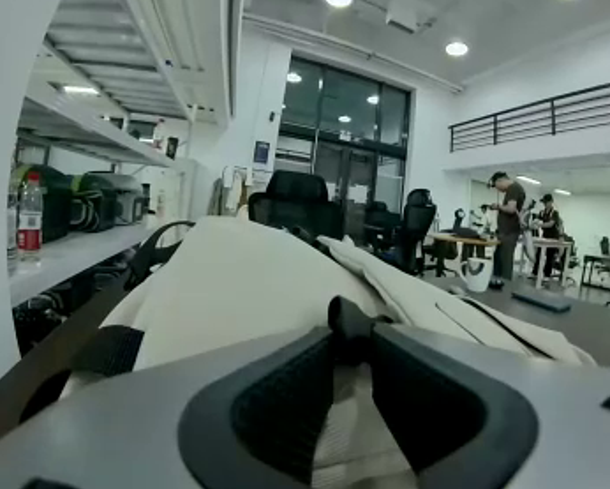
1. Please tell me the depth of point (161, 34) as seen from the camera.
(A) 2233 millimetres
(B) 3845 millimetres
(A) 2233 millimetres
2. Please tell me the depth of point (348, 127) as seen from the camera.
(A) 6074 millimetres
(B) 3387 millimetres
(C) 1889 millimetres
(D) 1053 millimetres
(A) 6074 millimetres
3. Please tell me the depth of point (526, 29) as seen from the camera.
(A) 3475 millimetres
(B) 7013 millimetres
(A) 3475 millimetres
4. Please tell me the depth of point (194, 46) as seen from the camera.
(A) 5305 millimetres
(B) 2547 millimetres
(B) 2547 millimetres
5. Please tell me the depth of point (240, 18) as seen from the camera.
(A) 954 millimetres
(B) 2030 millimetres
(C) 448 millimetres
(B) 2030 millimetres
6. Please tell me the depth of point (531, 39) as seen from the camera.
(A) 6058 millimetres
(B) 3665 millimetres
(B) 3665 millimetres
